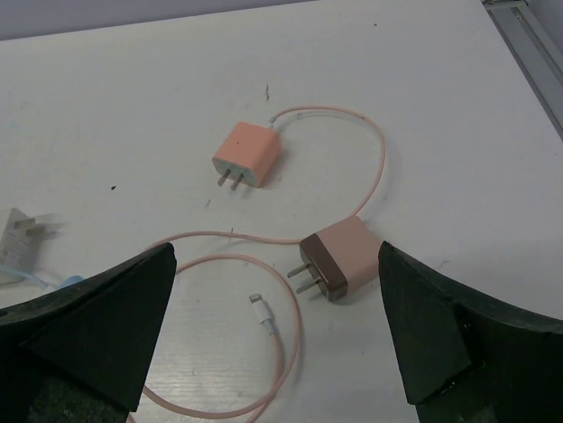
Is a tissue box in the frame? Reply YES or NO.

NO

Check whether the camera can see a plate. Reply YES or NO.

NO

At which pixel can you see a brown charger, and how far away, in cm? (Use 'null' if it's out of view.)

(343, 257), 22.3 cm

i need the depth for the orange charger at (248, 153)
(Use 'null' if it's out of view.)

28.0 cm

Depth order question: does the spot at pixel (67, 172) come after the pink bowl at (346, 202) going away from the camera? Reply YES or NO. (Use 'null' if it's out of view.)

null

